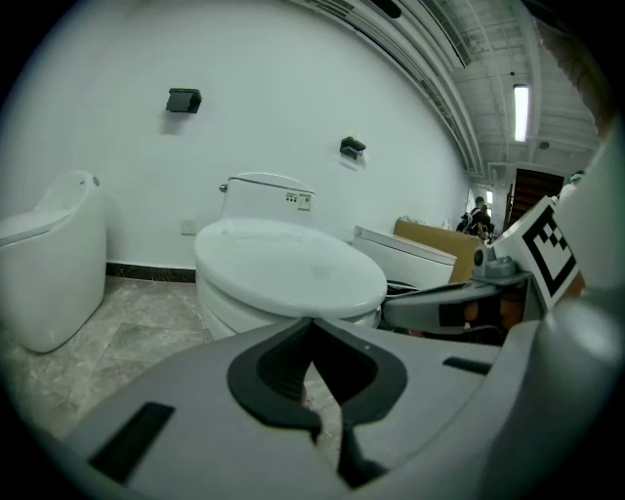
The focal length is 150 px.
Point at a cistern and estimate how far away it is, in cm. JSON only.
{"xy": [269, 190], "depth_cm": 56.2}
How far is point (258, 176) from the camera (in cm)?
53.8
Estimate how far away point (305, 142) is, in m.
0.851
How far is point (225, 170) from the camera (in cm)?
70.5
